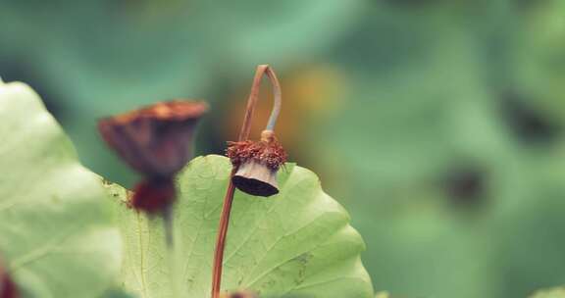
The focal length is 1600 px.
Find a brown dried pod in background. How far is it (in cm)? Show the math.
Location: (154, 146)
Opposite edges: (140, 209), (164, 102)
Size in pixels = √((164 - 140)² + (209 - 102)²) = 110 px
Real size ≈ 7.6 cm
Distance = focal length · real size / size in pixels = 1600 · 7.6 / 110 = 110.5 cm
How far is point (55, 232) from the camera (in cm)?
115.9
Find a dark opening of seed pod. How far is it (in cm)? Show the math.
Location: (256, 179)
Opposite edges: (235, 173), (278, 186)
Size in pixels = √((278 - 235)² + (186 - 173)²) = 45 px
Real size ≈ 3.8 cm
Distance = focal length · real size / size in pixels = 1600 · 3.8 / 45 = 135.1 cm
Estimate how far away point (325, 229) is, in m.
1.42
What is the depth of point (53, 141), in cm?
117.9
